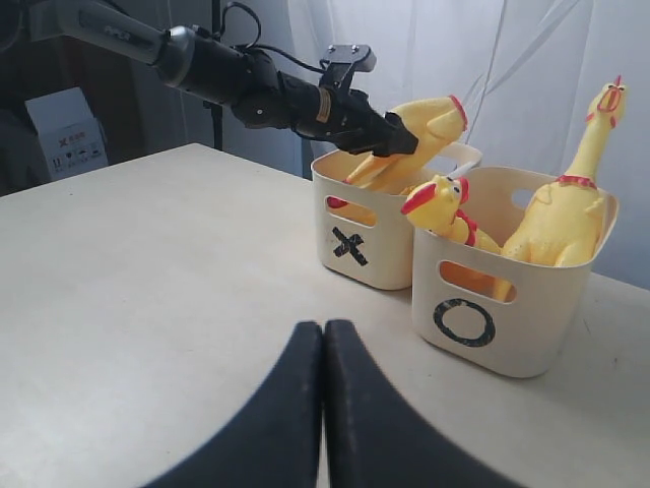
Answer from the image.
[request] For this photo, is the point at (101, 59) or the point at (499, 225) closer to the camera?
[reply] The point at (499, 225) is closer.
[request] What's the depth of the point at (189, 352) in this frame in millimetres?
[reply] Its depth is about 556 mm.
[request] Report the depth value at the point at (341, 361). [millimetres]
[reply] Somewhere near 94 mm.
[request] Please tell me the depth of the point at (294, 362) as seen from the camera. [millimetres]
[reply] Somewhere near 94 mm.
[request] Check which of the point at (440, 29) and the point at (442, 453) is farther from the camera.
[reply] The point at (440, 29) sits farther back.
